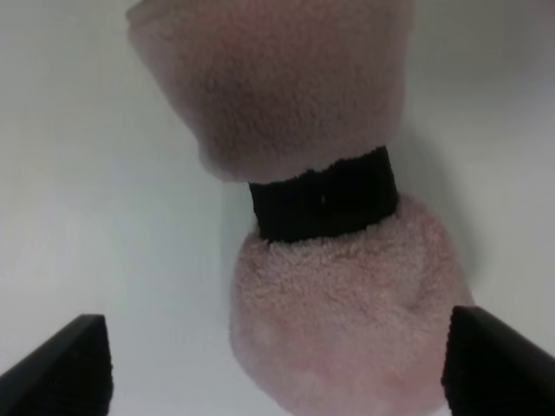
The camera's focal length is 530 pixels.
1. What is the true 3D distance from pixel (x=28, y=19) to the towel located at (x=339, y=313)?
(1) 170 mm (2) 52 mm (3) 94 mm
(1) 170 mm
2. Out of the towel located at (x=339, y=313) and pixel (x=195, y=215), which one is the farther away?
(1) the towel located at (x=339, y=313) (2) pixel (x=195, y=215)
(2) pixel (x=195, y=215)
3. How far into the scene is pixel (x=122, y=196), counting from the camera?
(1) 51 mm (2) 241 mm (3) 522 mm (4) 111 mm
(2) 241 mm
